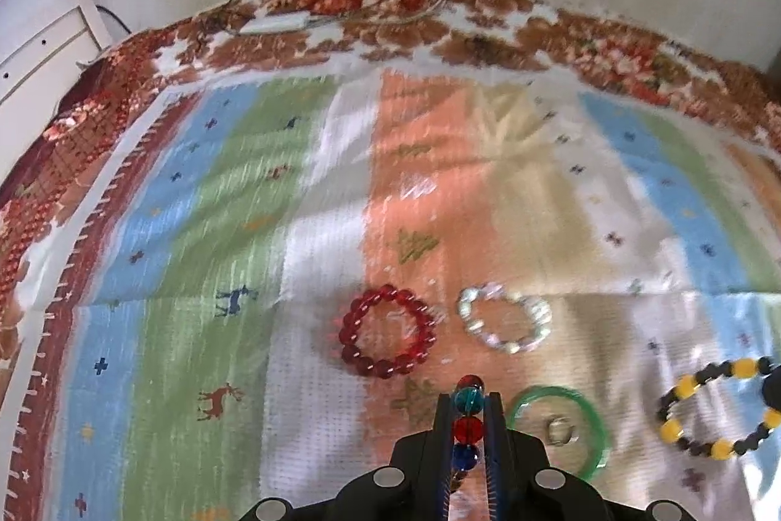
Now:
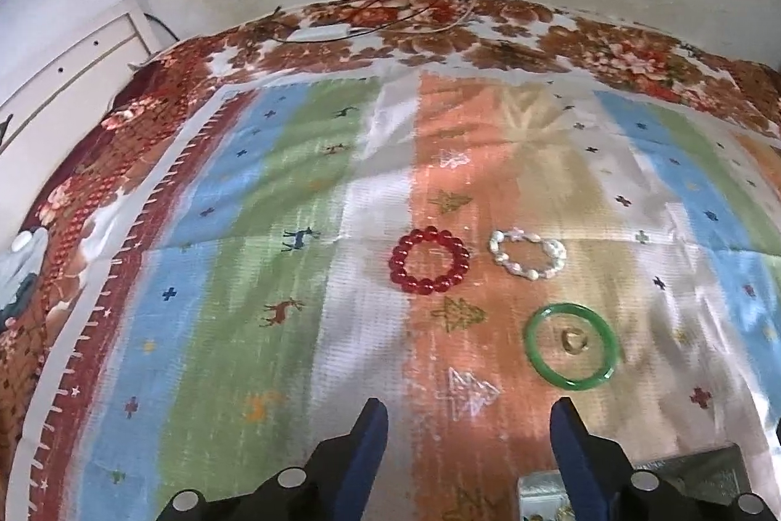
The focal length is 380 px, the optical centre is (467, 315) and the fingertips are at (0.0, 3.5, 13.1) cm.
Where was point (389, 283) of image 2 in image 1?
[341, 364]
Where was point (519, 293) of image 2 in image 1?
[496, 372]
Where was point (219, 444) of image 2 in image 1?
out of view
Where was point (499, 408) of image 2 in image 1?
out of view
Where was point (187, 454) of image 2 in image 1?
out of view
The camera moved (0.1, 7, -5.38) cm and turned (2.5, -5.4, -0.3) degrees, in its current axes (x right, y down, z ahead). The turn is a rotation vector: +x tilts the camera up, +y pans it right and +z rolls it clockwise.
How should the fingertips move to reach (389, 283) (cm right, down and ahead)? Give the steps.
In image 1: (341, 364)
Lens distortion: small
Without the rotation = (341, 364) rotated by (-2.5, 5.4, 0.3) degrees = (379, 379)
Parallax in y = 379 - 283 = 96 px
Pixels from centre = 379 - 315 = 64 px
Depth = (focal length × move down - pixels from centre × move ahead) / parallax = (380 × 7 - 64 × (-5.38)) / 96 = (2660 - (-344.32)) / 96 = 3004.32 / 96 = 31.3 cm
Right of the camera = (x - centre x) × depth / focal length = (389 - 467) × 31.3 / 380 = -6.4 cm
Down from the camera = (y - centre y) × depth / focal length = (283 - 315) × 31.3 / 380 = -2.6 cm
Offset = (right, down, depth) - fingertips = (-6.4, -2.6, 31.3) - (0.0, 3.5, 13.1) = (-6.4, -6.1, 18.2) cm
Would the fingertips close on that exact spot? no
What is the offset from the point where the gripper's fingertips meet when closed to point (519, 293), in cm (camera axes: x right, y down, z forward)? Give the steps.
In image 1: (496, 372)
Lens distortion: small
Without the rotation = (496, 372) rotated by (-2.5, 5.4, 0.3) degrees = (532, 390)
Parallax in y = 390 - 293 = 97 px
Pixels from centre = 390 - 315 = 75 px
Depth = (focal length × move down - pixels from centre × move ahead) / parallax = (380 × 7 - 75 × (-5.38)) / 97 = (2660 - (-403.5)) / 97 = 3063.5 / 97 = 31.6 cm
Right of the camera = (x - centre x) × depth / focal length = (519 - 467) × 31.6 / 380 = 4.3 cm
Down from the camera = (y - centre y) × depth / focal length = (293 - 315) × 31.6 / 380 = -1.8 cm
Offset = (right, down, depth) - fingertips = (4.3, -1.8, 31.6) - (0.0, 3.5, 13.1) = (4.3, -5.3, 18.5) cm
Would the fingertips close on that exact spot? no
